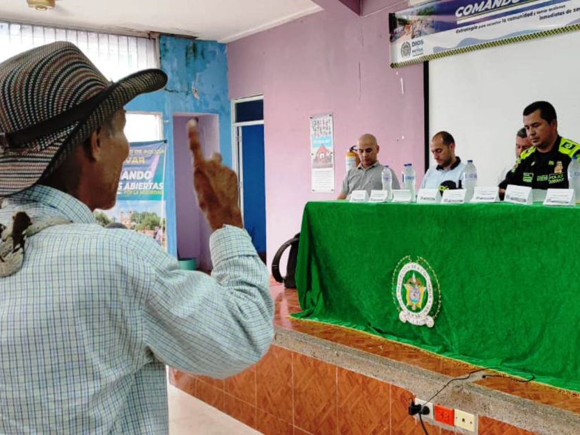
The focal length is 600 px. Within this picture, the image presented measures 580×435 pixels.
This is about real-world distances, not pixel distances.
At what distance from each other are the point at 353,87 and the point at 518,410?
4.48 metres

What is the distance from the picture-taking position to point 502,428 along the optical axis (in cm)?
224

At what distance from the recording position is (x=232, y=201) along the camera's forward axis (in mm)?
935

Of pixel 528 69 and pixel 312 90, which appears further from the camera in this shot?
pixel 312 90

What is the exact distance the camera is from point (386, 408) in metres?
2.64

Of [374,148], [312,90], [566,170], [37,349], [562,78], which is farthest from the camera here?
[312,90]

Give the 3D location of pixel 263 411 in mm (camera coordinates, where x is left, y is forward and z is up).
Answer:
(144, 3260, -1057)

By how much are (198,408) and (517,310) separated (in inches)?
77.6

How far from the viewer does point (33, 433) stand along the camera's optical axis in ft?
2.38

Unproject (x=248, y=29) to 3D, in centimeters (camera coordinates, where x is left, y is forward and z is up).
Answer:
(51, 736, 231)

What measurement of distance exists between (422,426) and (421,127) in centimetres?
347

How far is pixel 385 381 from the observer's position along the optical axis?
2.65 m

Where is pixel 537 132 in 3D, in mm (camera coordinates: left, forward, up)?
(-1516, 3710, 521)

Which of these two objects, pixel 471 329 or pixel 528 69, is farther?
pixel 528 69

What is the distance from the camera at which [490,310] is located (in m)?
2.64

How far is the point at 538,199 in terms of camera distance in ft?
8.79

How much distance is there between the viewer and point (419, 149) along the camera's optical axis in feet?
17.9

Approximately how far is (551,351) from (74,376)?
2.15 meters

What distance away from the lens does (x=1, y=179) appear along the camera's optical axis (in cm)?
80

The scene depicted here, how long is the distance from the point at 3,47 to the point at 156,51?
1764mm

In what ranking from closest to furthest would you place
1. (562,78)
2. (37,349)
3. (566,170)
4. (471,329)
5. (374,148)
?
(37,349), (471,329), (566,170), (562,78), (374,148)

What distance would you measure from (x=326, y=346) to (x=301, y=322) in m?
0.50

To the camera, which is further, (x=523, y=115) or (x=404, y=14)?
(x=404, y=14)
